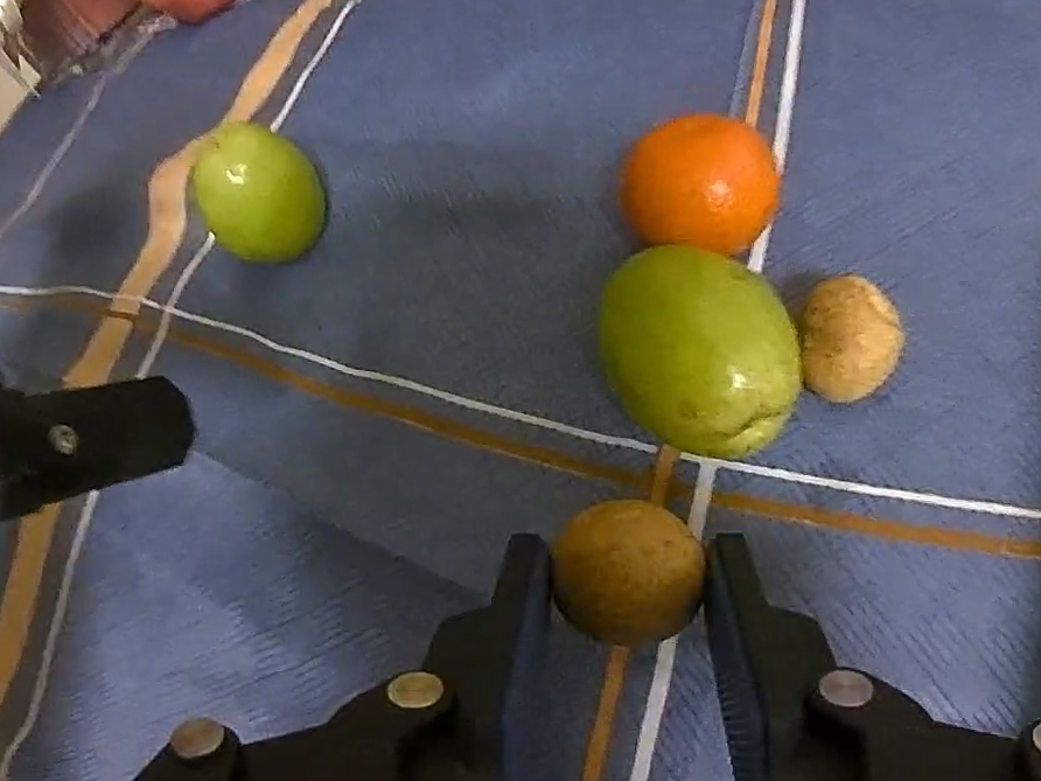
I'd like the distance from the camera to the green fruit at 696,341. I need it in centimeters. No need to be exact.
13 cm
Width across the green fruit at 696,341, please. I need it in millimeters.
39 mm
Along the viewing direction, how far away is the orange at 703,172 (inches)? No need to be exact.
6 in
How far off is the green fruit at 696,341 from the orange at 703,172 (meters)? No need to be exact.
0.05 m
